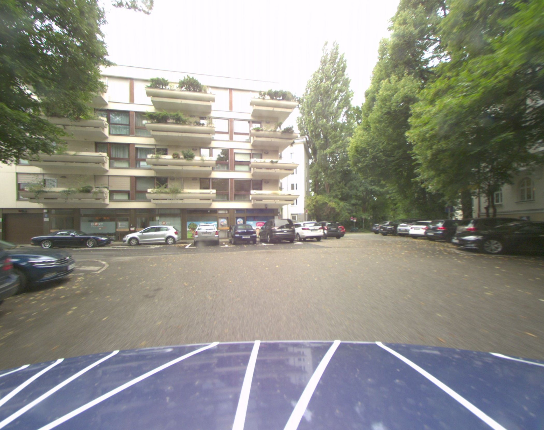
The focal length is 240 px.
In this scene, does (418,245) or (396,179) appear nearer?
(418,245)

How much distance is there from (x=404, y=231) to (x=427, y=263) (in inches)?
528

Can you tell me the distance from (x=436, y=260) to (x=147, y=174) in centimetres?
2042

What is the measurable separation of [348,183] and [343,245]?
111 ft

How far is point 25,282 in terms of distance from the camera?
501 cm

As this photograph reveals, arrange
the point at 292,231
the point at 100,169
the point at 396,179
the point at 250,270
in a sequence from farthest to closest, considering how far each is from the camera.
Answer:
the point at 396,179
the point at 100,169
the point at 292,231
the point at 250,270

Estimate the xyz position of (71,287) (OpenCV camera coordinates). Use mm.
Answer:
(-5333, 1935, 5899)

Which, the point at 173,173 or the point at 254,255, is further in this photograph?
the point at 173,173

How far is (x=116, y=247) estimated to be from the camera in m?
16.1

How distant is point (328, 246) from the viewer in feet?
47.0

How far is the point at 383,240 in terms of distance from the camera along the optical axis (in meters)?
18.9

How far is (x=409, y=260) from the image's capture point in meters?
9.23

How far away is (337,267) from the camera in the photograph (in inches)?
312

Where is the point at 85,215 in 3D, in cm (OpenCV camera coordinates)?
(-1525, 5, 1836)

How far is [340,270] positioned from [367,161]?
16.2 m

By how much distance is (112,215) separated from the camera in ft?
61.9

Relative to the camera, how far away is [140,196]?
771 inches

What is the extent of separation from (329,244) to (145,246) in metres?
13.4

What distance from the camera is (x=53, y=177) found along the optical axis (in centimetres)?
1787

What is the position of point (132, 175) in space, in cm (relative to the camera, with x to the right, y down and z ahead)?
(-1179, -333, 1929)

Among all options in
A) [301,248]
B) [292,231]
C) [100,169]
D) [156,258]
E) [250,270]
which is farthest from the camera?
[100,169]

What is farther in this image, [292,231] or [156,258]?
[292,231]

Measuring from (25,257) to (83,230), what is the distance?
1589 cm
